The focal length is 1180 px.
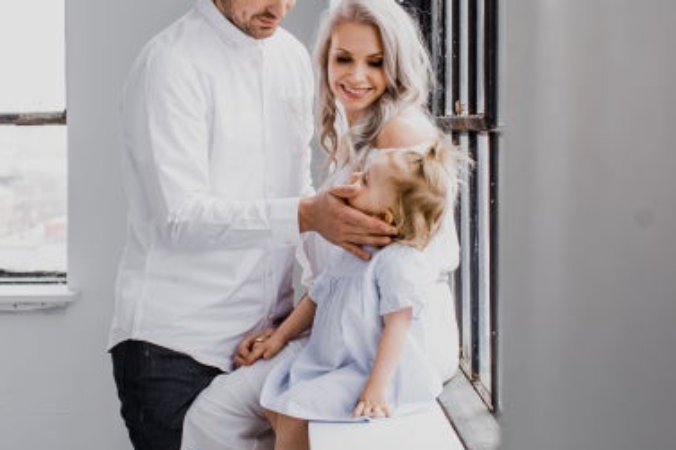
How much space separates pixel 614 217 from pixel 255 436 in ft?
5.92

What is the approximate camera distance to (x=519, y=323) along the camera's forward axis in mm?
418

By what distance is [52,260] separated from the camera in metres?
3.68

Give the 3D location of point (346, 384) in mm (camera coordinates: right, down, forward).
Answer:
(14, 247, 1840)

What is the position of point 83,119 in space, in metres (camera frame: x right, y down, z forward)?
(-0.74, -0.31, 3.45)

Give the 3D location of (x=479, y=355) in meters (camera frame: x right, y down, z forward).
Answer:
(0.27, 0.25, 2.30)

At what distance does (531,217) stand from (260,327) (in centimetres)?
180

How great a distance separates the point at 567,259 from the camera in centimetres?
36

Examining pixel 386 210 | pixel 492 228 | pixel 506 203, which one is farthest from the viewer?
pixel 492 228

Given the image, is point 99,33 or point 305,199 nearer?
point 305,199

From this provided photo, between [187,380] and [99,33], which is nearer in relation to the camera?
[187,380]

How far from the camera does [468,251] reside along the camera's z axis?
238cm

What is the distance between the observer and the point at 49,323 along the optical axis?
3.51 m

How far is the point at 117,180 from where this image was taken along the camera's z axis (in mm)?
3453

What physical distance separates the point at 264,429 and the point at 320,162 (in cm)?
134

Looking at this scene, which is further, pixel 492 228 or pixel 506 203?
pixel 492 228

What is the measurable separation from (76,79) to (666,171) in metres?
3.31

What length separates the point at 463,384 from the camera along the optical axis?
231cm

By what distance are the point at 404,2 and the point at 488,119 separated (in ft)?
2.95

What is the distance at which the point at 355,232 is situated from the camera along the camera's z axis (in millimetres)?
1793

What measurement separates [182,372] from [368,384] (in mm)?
411

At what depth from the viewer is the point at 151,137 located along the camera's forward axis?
199cm

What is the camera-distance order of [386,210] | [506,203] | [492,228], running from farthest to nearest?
[492,228], [386,210], [506,203]
